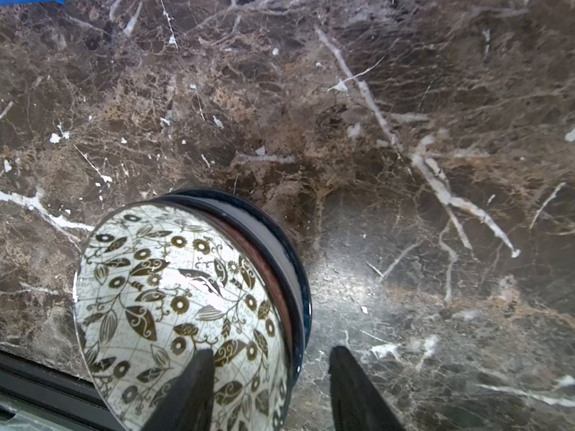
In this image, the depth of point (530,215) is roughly 162 millimeters.
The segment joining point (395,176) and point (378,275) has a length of 62 millimeters.
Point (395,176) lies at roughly 171 millimeters from the camera.
